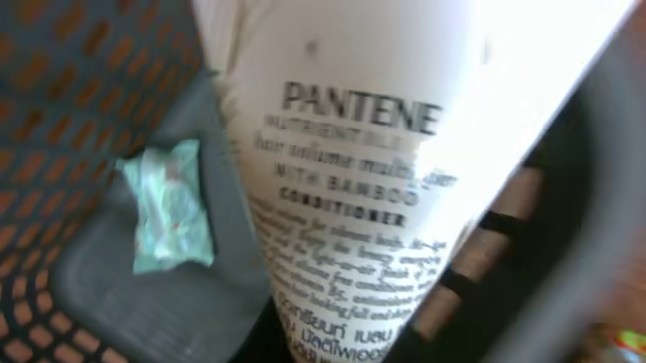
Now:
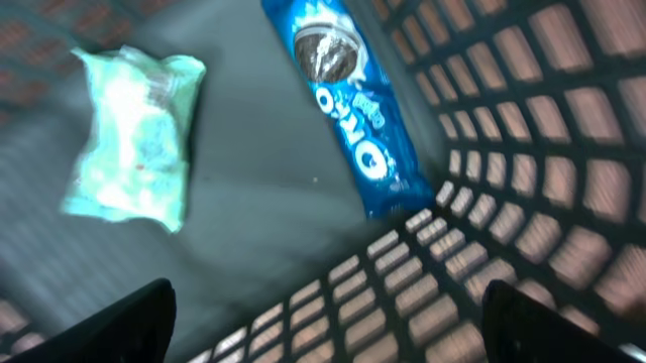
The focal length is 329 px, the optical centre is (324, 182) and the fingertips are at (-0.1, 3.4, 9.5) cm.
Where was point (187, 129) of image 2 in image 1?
[198, 189]
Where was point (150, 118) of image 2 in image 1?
[173, 190]
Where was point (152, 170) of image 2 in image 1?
[185, 224]
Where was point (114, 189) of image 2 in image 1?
[163, 245]
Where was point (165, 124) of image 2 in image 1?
[183, 191]
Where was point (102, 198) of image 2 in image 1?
[158, 254]
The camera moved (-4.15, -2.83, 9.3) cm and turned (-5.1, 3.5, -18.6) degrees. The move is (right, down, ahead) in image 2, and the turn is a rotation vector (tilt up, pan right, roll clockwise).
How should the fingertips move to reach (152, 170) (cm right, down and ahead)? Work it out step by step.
Match in image 1: (185, 224)
Lens distortion: small
Corrected for the turn = (185, 224) rotated by (5.1, -3.5, 18.6) degrees = (160, 145)
Shift in y = 145 - 170 = -25 px
Pixels from centre = 145 - 182 = -37 px
Depth = (focal length * move down - pixels from centre * move ahead) / shift = (329 * (-2.83) - (-37) * 9.3) / (-25) = (-931.07 - (-344.1)) / (-25) = -586.97 / (-25) = 23.5 cm
Right of the camera = (x - centre x) * depth / focal length = (152 - 324) * 23.5 / 329 = -12.3 cm
Down from the camera = (y - centre y) * depth / focal length = (170 - 182) * 23.5 / 329 = -0.9 cm
Offset = (right, down, depth) - fingertips = (-12.3, -0.9, 23.5) - (-0.1, 3.4, 9.5) = (-12.2, -4.3, 14.0) cm
Between the fingers? no
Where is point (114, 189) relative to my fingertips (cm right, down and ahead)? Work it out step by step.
Match in image 1: (163, 245)
Lens distortion: small
Corrected for the turn = (163, 245) rotated by (5.1, -3.5, 18.6) degrees = (131, 158)
Shift in y = 158 - 189 = -31 px
Pixels from centre = 158 - 182 = -24 px
Depth = (focal length * move down - pixels from centre * move ahead) / shift = (329 * (-2.83) - (-24) * 9.3) / (-31) = (-931.07 - (-223.2)) / (-31) = -707.87 / (-31) = 22.8 cm
Right of the camera ~ -14.7 cm
Down from the camera ~ 0.4 cm
Offset = (right, down, depth) - fingertips = (-14.7, 0.4, 22.8) - (-0.1, 3.4, 9.5) = (-14.6, -3.0, 13.3) cm
Between the fingers? no
